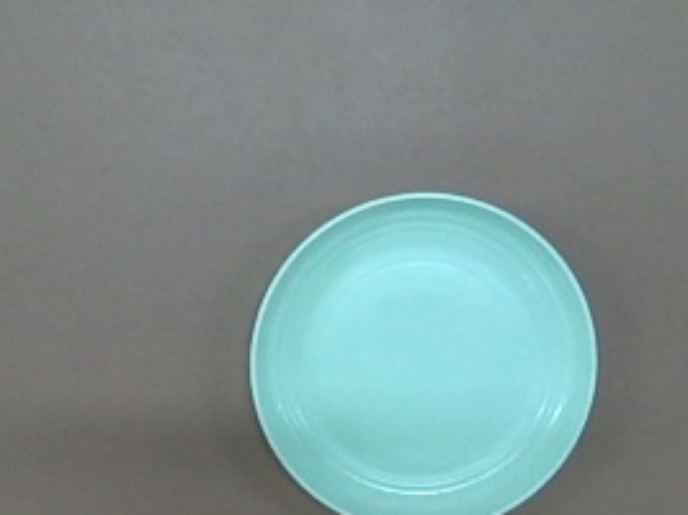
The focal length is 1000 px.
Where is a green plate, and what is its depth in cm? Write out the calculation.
Position in the image: (423, 351)
Edges: (251, 363), (596, 363)
Apparent size = 596 - 251 = 345 px
True size ~ 19.7 cm
Depth = focal length * true size / apparent size = 1000 * 19.7 / 345 = 57.1 cm
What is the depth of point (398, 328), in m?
0.588
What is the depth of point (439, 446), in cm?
59.6
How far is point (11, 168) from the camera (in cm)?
58.4
